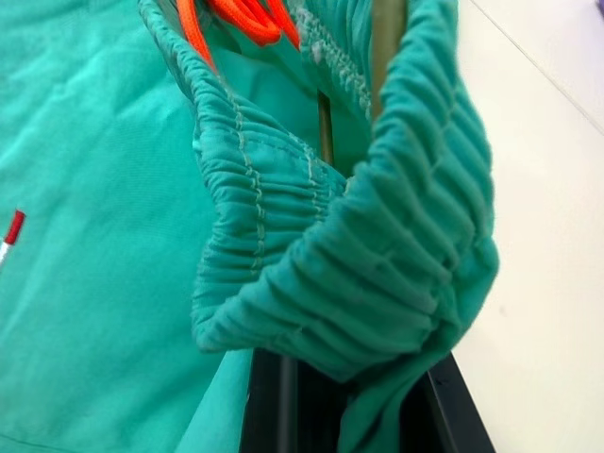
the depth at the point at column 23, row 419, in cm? Roughly 11.2 centimeters.
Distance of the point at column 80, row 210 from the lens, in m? Roughly 0.133 meters.
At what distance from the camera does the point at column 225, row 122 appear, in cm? Roughly 7.2 centimeters.
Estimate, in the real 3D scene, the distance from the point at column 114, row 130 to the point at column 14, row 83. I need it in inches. Roughly 1.7 inches.
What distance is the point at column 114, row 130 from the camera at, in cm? Roughly 14.6 centimeters.
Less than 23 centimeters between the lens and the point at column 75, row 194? Yes.
